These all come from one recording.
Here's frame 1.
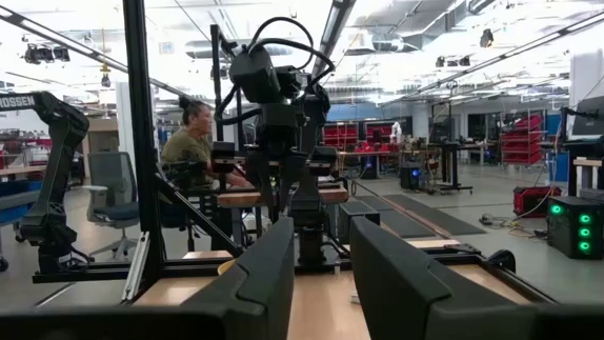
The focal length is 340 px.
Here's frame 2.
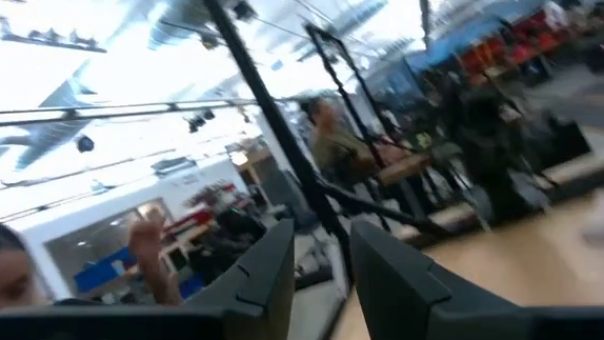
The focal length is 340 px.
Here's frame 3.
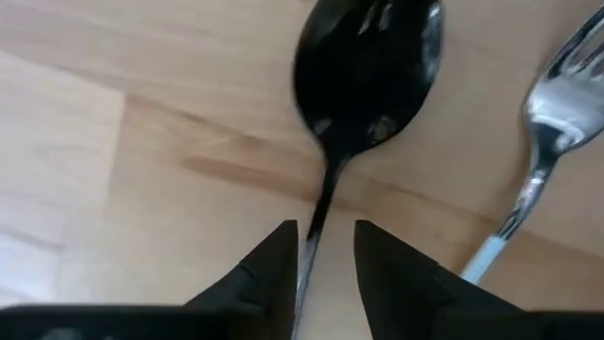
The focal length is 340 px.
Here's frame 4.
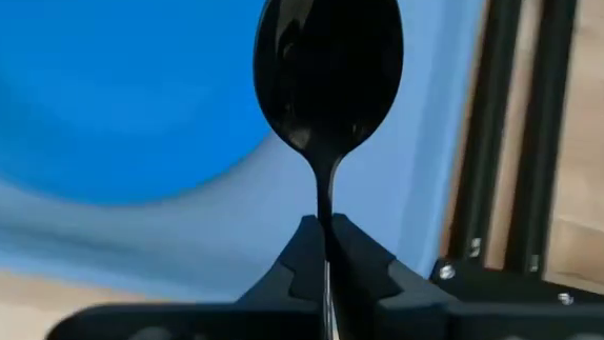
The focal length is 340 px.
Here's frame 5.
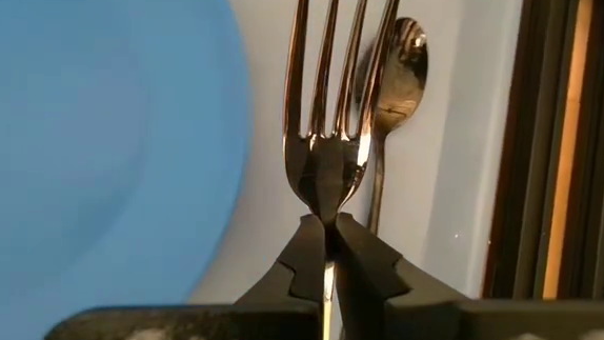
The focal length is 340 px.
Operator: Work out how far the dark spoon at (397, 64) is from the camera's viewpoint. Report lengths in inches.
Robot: Approximately 6.2in
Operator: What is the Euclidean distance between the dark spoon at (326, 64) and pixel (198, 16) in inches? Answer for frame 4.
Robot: Approximately 6.9in
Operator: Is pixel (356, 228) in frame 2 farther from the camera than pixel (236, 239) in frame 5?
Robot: Nope
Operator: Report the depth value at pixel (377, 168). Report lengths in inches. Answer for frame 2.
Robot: Approximately 85.9in
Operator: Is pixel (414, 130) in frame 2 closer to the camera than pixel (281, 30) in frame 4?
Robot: Nope
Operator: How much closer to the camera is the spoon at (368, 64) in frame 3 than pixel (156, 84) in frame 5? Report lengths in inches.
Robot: 2.0in
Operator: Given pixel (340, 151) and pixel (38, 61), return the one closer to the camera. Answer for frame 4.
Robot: Pixel (340, 151)
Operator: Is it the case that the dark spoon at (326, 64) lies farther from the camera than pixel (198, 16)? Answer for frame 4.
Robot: Nope
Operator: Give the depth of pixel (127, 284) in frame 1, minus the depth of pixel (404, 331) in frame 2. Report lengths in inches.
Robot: 23.4in
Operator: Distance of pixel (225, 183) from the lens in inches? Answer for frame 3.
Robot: Approximately 4.2in
